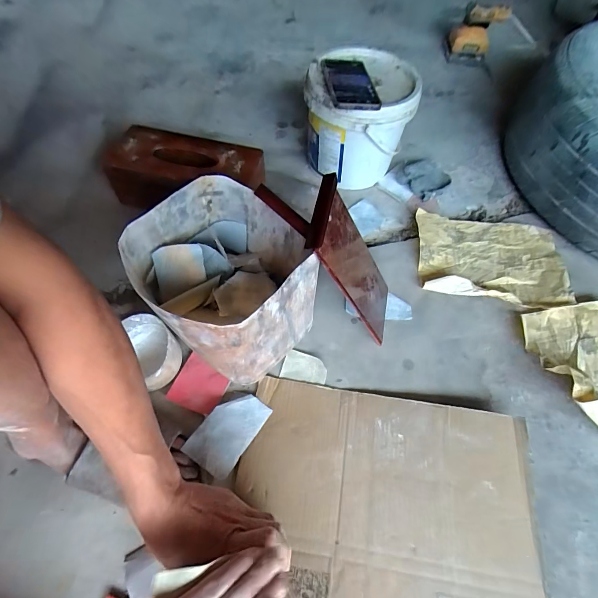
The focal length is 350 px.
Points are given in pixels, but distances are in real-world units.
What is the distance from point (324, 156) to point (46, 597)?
74.5 centimetres

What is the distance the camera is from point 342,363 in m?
0.540

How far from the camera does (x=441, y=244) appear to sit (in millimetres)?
649

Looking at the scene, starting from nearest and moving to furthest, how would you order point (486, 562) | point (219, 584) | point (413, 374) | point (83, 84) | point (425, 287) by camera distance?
point (219, 584)
point (486, 562)
point (413, 374)
point (425, 287)
point (83, 84)

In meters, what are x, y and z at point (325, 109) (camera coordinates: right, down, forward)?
(0.044, -0.318, 0.582)

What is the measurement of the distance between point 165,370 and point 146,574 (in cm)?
23.6

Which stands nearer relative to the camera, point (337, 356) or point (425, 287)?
point (337, 356)

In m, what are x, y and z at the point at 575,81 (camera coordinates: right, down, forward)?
(0.471, -0.370, 0.590)

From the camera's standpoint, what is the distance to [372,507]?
1.455 ft

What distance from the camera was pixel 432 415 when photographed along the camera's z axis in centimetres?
49.3

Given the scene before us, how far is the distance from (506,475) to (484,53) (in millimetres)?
1026

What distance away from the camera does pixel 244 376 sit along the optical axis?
46.2 cm

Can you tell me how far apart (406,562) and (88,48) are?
1.315 metres

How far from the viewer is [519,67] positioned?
3.134 feet

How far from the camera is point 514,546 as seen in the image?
421 mm

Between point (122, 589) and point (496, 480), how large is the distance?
1.560 feet

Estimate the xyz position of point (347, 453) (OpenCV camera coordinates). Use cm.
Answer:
(6.6, 21.1, 47.2)

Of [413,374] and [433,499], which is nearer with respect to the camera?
[433,499]

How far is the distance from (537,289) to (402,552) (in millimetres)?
476

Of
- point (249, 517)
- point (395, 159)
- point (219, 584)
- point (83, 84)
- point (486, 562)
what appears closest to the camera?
point (219, 584)

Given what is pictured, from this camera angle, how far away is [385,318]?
1.906ft

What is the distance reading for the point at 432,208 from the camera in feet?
2.307

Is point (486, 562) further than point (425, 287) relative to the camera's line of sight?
No
